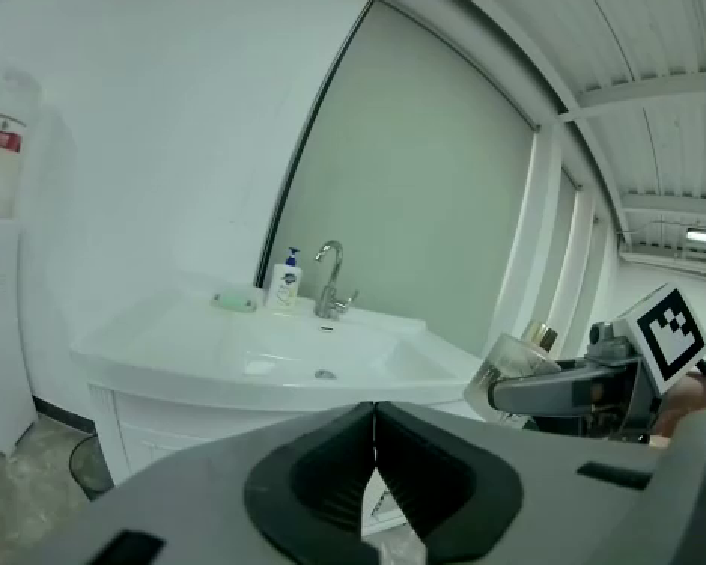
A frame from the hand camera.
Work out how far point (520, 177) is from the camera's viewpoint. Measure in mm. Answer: around 1432 millimeters
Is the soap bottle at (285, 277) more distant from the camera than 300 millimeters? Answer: yep
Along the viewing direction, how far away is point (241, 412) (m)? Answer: around 0.313 meters
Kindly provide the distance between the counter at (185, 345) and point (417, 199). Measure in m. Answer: around 1.136 meters
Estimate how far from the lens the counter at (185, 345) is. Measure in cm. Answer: around 37.2 centimeters
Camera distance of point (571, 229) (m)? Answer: around 1.844 meters
